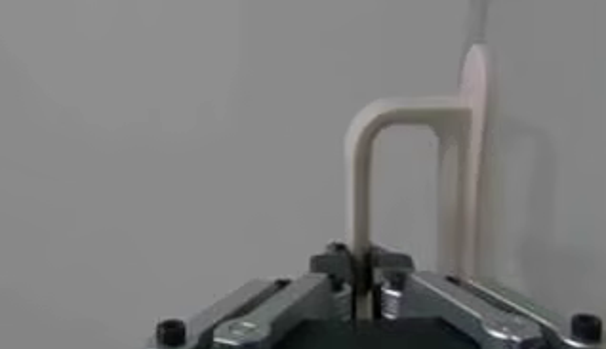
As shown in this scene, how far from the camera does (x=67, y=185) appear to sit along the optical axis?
0.650m

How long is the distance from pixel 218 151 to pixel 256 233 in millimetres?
91

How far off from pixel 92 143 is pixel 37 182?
0.247 ft

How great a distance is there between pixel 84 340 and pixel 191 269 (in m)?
0.152

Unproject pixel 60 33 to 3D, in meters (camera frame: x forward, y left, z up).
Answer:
(0.603, 0.234, 0.137)

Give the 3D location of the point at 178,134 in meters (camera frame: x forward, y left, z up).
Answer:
(0.617, 0.121, 0.040)

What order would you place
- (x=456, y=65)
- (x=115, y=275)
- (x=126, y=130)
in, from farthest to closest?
(x=115, y=275)
(x=126, y=130)
(x=456, y=65)

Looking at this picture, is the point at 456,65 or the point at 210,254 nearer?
the point at 456,65

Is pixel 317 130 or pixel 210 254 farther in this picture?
pixel 210 254

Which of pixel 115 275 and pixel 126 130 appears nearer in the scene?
pixel 126 130

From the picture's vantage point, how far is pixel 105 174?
64.1 cm

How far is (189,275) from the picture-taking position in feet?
2.179

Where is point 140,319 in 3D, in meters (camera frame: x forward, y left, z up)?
(0.685, 0.172, -0.151)

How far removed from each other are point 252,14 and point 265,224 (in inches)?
8.12

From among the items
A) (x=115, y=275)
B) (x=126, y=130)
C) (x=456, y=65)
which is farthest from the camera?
(x=115, y=275)

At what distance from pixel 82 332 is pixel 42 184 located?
169mm

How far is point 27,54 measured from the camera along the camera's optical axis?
61.4 centimetres

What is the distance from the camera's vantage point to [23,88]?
2.048 feet

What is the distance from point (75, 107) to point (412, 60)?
0.332 meters

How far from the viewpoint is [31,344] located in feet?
2.337

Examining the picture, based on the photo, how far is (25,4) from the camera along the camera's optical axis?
59.9 centimetres

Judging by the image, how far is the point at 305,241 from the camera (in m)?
0.636

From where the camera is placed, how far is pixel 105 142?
0.630 metres
